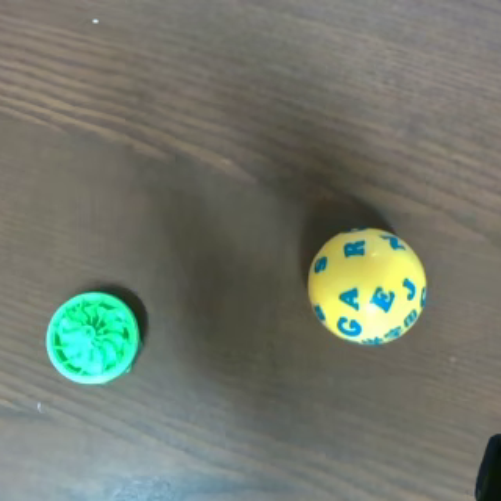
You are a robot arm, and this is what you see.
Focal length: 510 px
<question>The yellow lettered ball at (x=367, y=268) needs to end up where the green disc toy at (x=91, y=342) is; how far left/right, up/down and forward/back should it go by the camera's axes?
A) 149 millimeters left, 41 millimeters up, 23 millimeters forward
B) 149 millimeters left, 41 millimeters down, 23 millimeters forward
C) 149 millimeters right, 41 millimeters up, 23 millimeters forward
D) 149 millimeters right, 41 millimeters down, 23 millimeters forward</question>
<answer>B)</answer>
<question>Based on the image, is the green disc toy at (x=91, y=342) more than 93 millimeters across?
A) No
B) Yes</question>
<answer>A)</answer>
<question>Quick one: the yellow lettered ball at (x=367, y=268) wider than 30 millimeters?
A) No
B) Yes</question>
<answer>B)</answer>
